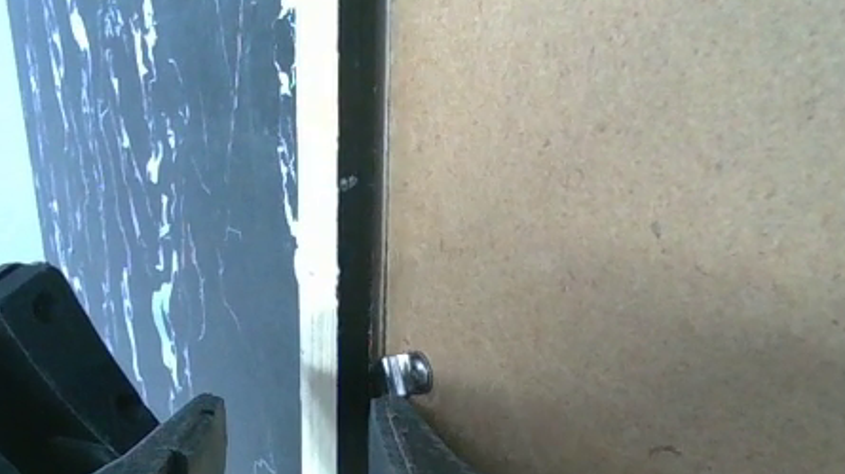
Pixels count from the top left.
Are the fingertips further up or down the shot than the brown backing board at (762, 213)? Down.
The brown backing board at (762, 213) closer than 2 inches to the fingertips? No.
